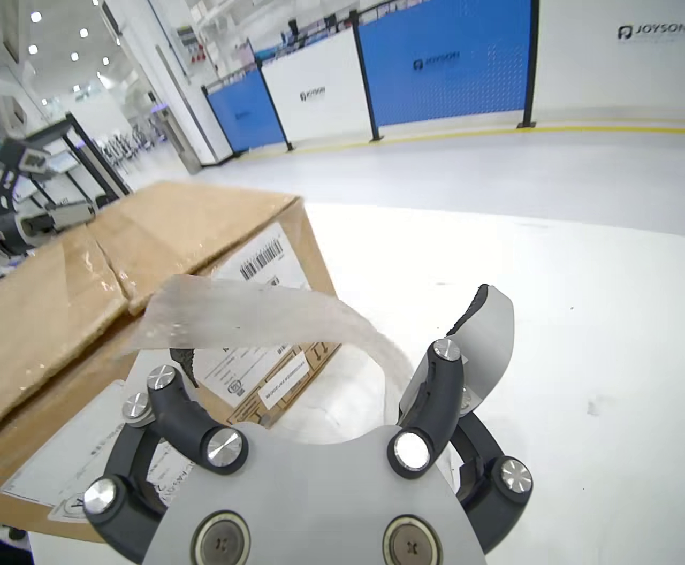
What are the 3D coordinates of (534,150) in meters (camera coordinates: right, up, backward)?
(1.498, 0.908, -1.737)

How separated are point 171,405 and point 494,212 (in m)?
1.689

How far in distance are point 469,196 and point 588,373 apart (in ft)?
5.442

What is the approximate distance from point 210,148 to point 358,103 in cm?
255.7

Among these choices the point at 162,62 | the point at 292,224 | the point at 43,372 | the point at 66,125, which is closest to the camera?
the point at 43,372

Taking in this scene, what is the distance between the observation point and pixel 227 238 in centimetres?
16.0

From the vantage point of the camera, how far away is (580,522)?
13.1 cm

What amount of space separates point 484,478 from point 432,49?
9.929ft

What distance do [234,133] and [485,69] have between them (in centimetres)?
371.6

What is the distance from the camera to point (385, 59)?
2373 mm

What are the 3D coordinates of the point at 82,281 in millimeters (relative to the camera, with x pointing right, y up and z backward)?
(-171, -4, -176)

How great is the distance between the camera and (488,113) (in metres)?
2.212

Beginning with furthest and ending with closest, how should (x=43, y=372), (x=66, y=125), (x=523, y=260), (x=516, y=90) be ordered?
(x=516, y=90)
(x=66, y=125)
(x=523, y=260)
(x=43, y=372)

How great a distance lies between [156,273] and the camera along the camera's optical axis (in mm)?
152

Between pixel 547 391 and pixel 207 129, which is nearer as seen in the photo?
pixel 547 391

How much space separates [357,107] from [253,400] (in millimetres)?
3396

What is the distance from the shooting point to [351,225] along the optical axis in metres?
0.440

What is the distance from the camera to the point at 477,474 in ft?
0.233

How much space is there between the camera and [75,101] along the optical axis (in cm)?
372.2

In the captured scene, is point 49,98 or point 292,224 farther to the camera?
point 49,98

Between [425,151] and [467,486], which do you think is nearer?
[467,486]

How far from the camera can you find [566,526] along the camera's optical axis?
0.133 metres

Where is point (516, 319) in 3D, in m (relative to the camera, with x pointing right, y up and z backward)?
(0.181, -0.042, -0.238)
